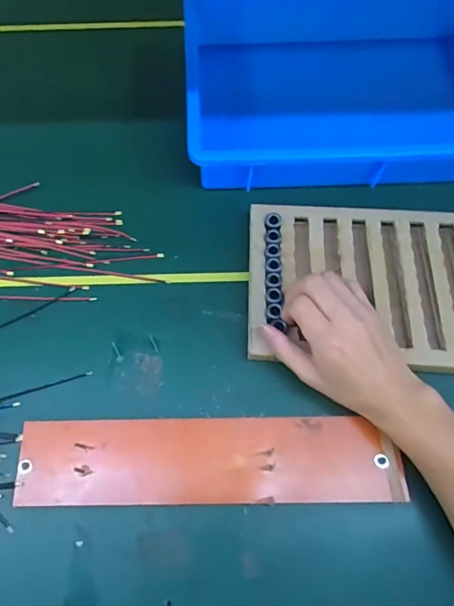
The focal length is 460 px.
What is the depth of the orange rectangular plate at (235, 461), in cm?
42.6
